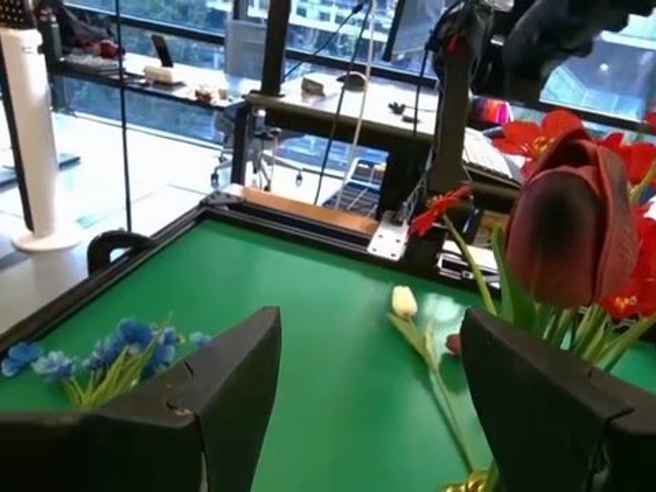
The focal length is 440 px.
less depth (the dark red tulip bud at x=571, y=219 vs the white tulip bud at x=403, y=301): dark red tulip bud
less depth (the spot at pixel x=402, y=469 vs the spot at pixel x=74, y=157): spot at pixel x=402, y=469
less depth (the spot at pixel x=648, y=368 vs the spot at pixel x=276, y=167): spot at pixel x=648, y=368
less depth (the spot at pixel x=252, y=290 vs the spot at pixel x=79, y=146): spot at pixel x=252, y=290
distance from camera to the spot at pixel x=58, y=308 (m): 0.482
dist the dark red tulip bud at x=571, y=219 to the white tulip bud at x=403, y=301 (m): 0.490
